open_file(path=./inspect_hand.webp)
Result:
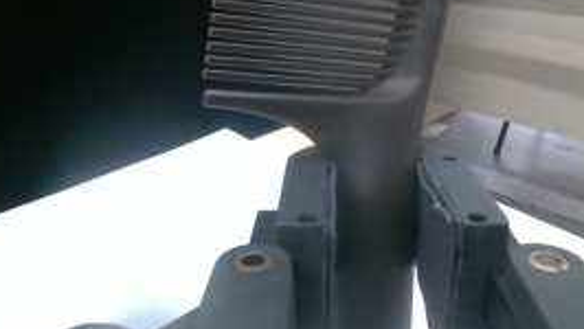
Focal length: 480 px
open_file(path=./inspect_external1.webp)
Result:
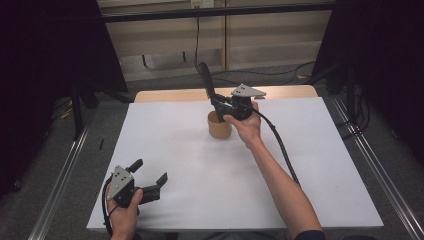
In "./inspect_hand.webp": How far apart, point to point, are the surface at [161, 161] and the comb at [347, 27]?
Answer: approx. 39.5 cm
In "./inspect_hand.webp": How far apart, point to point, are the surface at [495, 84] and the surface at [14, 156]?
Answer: approx. 127.1 cm
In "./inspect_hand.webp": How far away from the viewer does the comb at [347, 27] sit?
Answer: approx. 8.9 cm
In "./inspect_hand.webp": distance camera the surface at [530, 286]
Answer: approx. 6.2 cm
